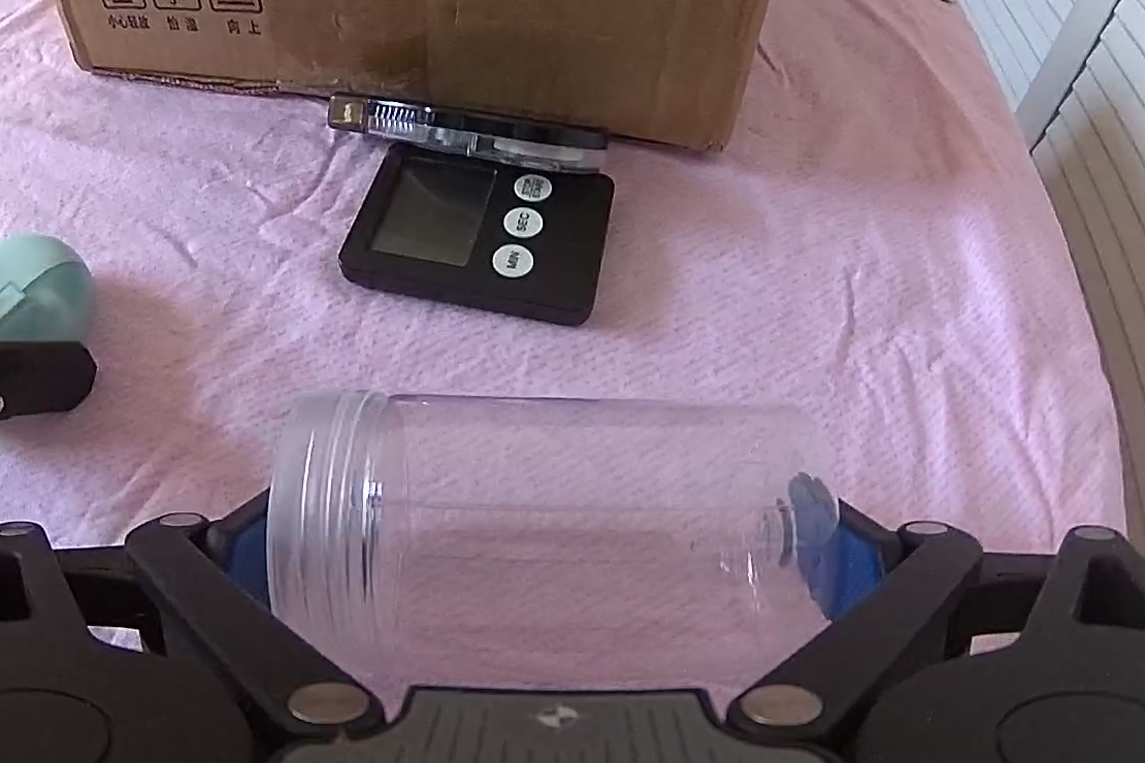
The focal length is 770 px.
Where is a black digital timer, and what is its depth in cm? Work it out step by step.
Location: (442, 226)
Endpoints: (361, 208), (603, 253)
Size in pixels = √((603 − 361)² + (253 − 208)²) = 246 px
Real size ≈ 6.9 cm
Distance from the camera = focal length × real size ÷ size in pixels = 770 × 6.9 ÷ 246 = 21.6 cm
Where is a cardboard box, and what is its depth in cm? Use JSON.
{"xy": [620, 17], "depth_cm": 20.7}
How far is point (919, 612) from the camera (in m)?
0.068
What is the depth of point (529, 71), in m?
0.228
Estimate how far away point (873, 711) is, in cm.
5.3
